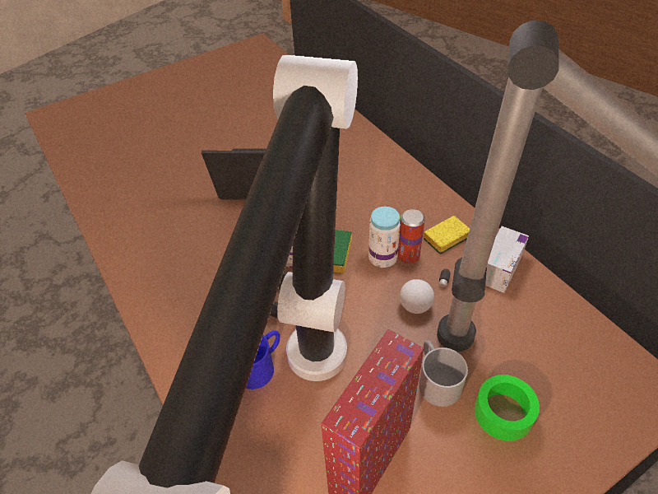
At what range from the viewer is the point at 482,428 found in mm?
1028

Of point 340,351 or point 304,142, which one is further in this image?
point 340,351

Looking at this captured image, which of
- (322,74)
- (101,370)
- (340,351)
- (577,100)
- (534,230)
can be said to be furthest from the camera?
(101,370)

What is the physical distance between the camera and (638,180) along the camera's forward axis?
1.132 meters

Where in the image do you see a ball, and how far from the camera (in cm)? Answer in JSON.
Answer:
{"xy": [416, 296], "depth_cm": 115.4}

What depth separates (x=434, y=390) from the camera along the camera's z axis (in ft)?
3.358

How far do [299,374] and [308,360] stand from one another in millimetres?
33

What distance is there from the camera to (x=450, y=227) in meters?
1.335

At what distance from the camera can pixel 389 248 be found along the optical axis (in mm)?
1238

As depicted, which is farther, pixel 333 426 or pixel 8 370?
pixel 8 370

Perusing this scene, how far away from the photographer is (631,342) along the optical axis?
44.78 inches

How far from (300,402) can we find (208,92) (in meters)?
1.151

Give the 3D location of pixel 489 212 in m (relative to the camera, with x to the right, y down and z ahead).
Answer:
(0.250, -0.054, 0.855)

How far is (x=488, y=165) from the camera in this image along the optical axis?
0.807 metres

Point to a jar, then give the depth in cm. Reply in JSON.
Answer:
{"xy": [384, 236], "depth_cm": 120.8}

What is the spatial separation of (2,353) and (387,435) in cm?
194.5

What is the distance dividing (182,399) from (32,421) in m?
1.824

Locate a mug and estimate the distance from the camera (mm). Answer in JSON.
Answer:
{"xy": [442, 373], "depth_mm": 1102}

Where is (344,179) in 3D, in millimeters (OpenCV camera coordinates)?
(42, -183, 1505)

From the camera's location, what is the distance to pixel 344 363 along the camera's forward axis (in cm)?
111.7
